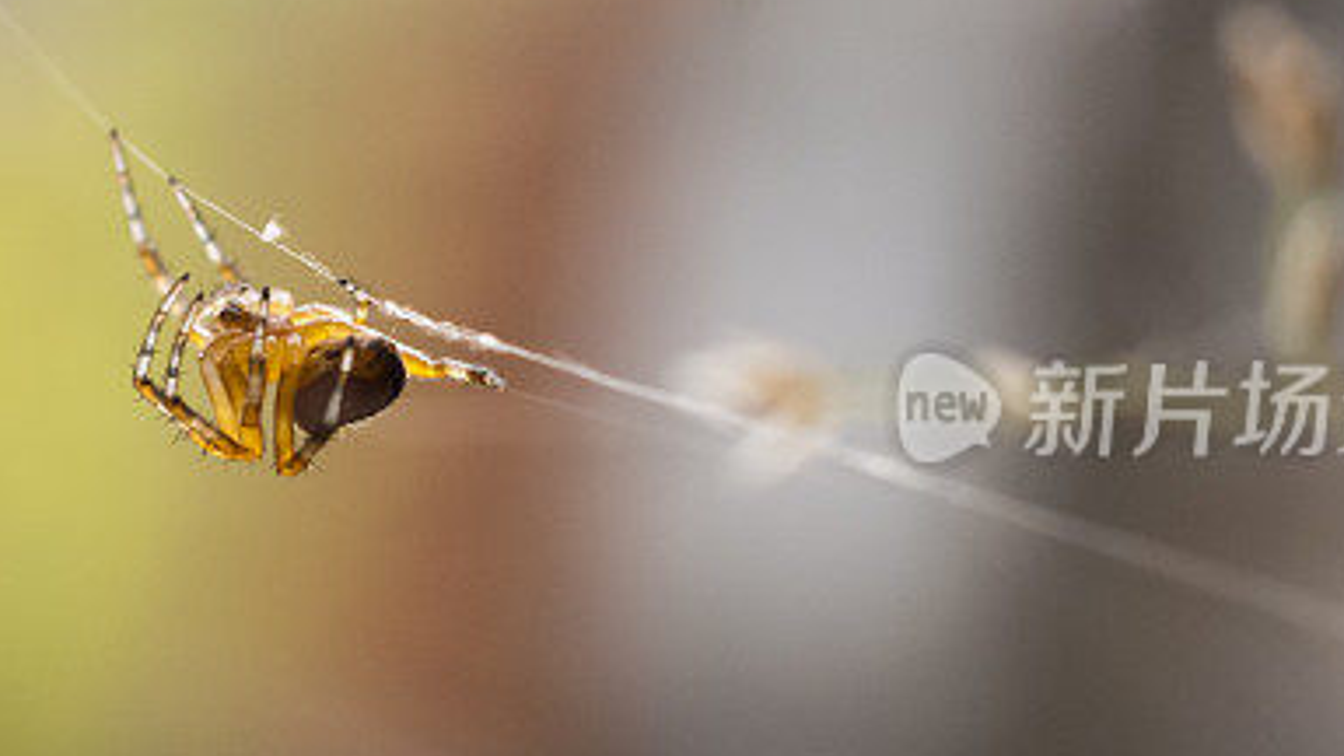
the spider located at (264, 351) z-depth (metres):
0.13
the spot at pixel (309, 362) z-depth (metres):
0.13
